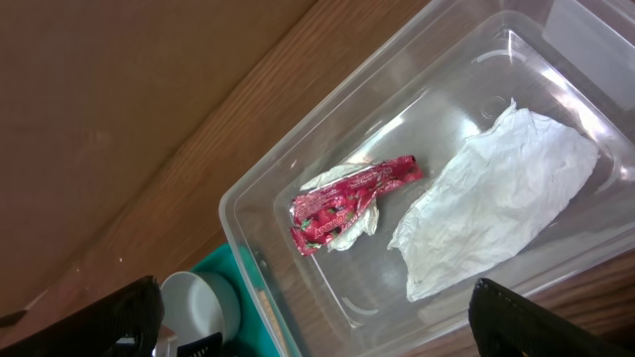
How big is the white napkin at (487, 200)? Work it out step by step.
Physical size ≈ 17.7 cm
Edges: (407, 280), (563, 125)
Size in the image = √((563 − 407)² + (280 − 125)²) = 220 px
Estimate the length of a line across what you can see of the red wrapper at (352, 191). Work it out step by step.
Physical size ≈ 13.0 cm
Edges: (292, 233), (405, 156)
Size in the image = √((405 − 292)² + (233 − 156)²) = 137 px
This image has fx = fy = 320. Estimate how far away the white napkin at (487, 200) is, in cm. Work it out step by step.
Distance = focal length × physical size / size in the image = 320 × 17.7 / 220 = 25.7 cm
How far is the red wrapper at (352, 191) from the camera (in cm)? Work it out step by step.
Distance = focal length × physical size / size in the image = 320 × 13.0 / 137 = 30.4 cm
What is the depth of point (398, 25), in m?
0.340
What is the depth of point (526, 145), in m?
0.262
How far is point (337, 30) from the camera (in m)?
0.378
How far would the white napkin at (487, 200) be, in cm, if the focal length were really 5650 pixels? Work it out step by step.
Distance = focal length × physical size / size in the image = 5650 × 17.7 / 220 = 454.6 cm
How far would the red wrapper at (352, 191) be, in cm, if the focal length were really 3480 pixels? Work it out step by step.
Distance = focal length × physical size / size in the image = 3480 × 13.0 / 137 = 330.2 cm
